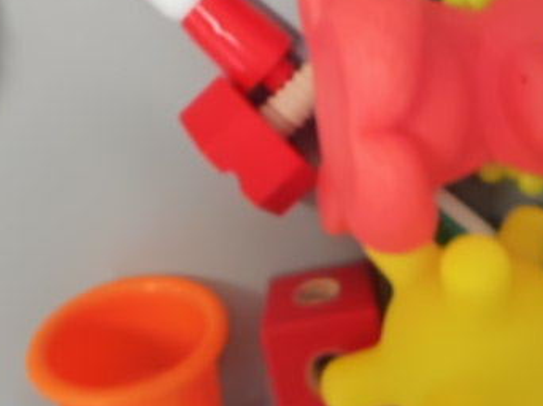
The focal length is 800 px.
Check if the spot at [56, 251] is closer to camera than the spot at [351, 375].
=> no
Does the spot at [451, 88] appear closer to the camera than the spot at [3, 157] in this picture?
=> yes
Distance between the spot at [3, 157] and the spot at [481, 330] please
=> My estimate is 13.5 cm.
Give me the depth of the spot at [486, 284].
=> 16.5 cm from the camera.
